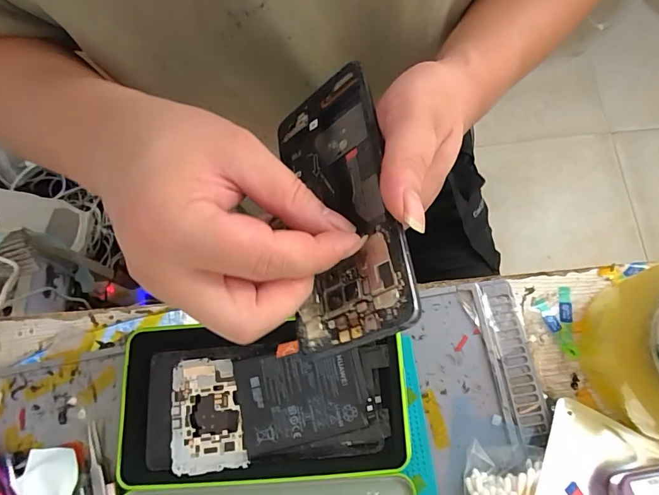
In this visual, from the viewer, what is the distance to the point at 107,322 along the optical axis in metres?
0.338

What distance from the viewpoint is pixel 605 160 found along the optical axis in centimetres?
109.6

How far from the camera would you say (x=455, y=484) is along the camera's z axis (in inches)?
10.75

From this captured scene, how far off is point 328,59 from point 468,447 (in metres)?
0.287

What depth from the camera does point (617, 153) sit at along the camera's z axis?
1.100 metres

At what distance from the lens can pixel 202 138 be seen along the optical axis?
0.180 meters

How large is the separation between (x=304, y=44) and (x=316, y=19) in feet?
0.056

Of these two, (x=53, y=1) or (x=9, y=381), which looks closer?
(x=53, y=1)

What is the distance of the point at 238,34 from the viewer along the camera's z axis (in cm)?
28.8

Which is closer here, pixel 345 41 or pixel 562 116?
pixel 345 41

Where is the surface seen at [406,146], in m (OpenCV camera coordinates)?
(0.036, -0.047, 0.192)

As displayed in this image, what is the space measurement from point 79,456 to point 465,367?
0.909ft

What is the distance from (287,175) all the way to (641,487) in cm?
27.4

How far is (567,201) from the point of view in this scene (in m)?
1.064

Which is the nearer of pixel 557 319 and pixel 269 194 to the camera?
pixel 269 194

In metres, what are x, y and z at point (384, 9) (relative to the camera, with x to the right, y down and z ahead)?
(0.037, -0.159, 0.276)

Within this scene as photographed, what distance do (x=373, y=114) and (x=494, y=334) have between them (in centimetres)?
18.1

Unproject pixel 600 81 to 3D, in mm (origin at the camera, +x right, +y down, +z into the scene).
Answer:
(771, -473, 1139)

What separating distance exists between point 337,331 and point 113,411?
0.207 metres

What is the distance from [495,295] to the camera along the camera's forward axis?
306 mm

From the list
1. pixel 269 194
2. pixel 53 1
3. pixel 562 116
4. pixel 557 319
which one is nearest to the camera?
pixel 269 194

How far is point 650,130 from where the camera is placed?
1130mm

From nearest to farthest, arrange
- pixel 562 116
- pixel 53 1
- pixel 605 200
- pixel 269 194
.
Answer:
pixel 269 194 < pixel 53 1 < pixel 605 200 < pixel 562 116
